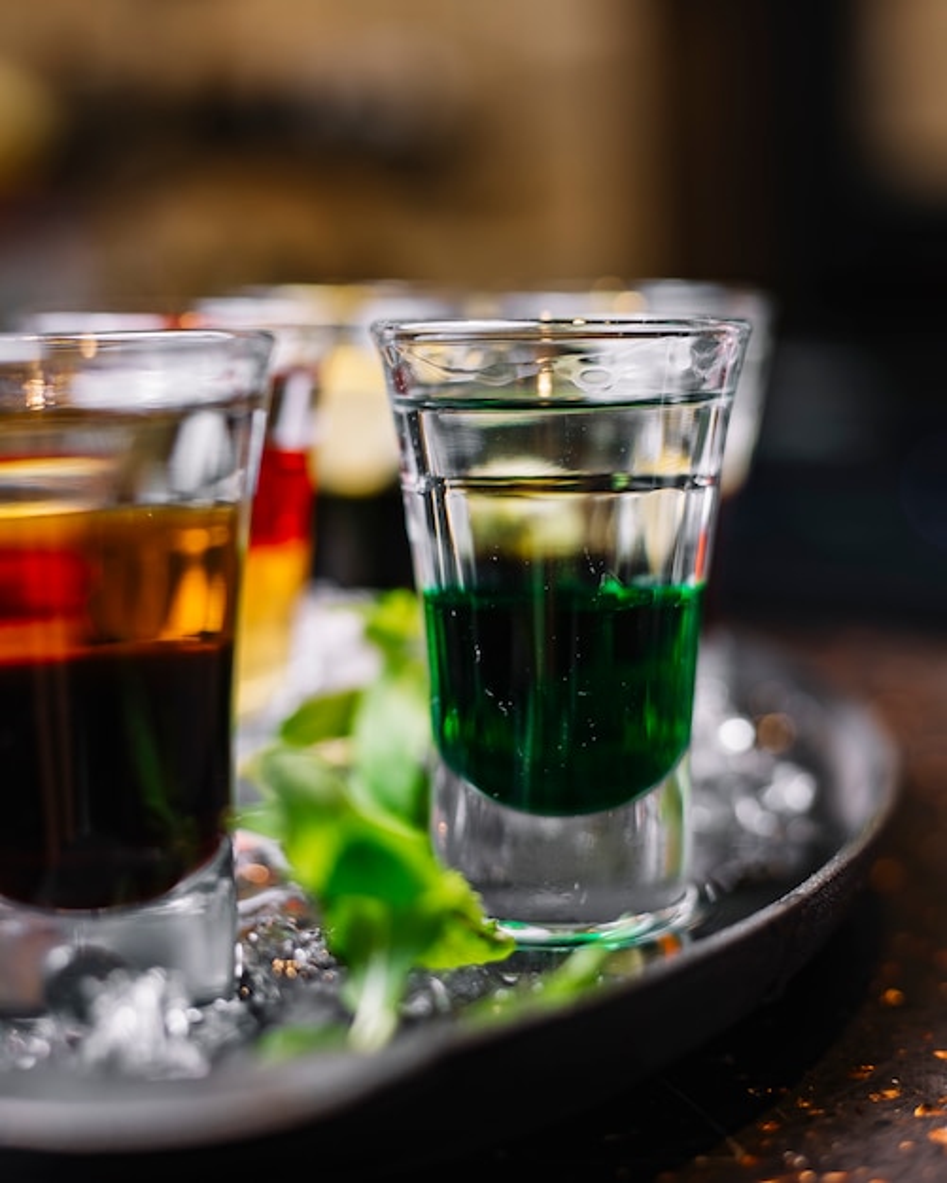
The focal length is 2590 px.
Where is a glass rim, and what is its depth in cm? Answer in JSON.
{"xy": [560, 327], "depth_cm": 30.8}
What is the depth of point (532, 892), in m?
0.320
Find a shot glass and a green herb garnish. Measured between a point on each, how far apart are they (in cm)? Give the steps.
Shot glass: at (566, 600), depth ≈ 31.7 cm
Green herb garnish: at (369, 828), depth ≈ 29.9 cm
Gap in the image plane ≈ 3.5 cm
Depth gap = 31.7 - 29.9 = 1.8 cm
Total distance = √(gap in the image plane² + depth gap²) = √(3.5² + 1.8²) = 3.9 cm
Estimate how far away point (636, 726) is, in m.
0.323
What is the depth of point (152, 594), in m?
0.309
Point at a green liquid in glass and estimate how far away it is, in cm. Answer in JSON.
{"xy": [564, 688], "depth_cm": 32.0}
